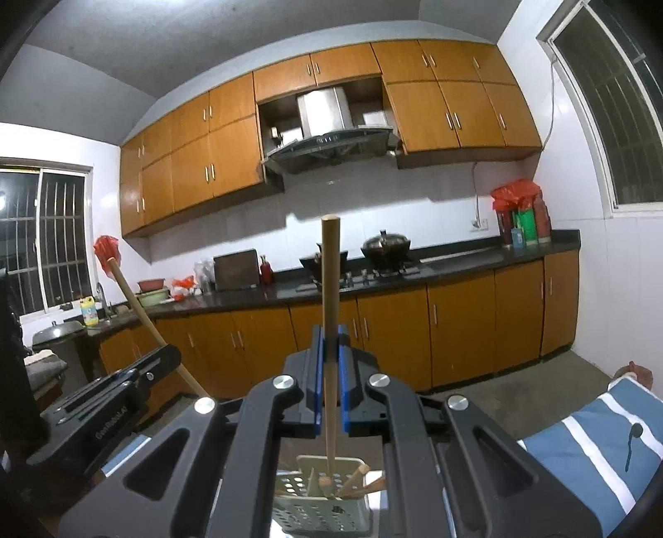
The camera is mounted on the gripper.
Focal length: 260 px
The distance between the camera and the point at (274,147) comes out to 1.79 metres.
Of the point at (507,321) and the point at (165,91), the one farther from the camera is the point at (165,91).
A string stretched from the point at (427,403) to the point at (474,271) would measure 1.37 metres.
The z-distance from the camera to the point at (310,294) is 1.39 metres.
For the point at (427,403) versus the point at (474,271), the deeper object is the point at (474,271).
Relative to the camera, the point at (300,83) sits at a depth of 1.42 metres.
